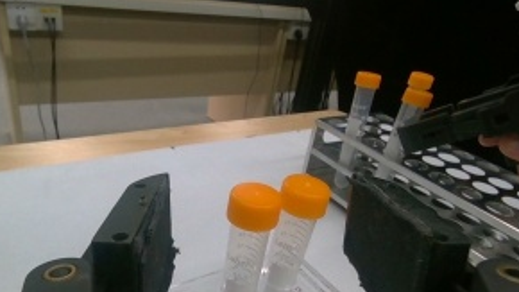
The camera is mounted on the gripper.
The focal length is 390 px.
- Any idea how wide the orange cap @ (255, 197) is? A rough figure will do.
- My estimate is 20 mm.
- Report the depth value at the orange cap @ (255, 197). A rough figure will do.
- I'd say 149 mm.
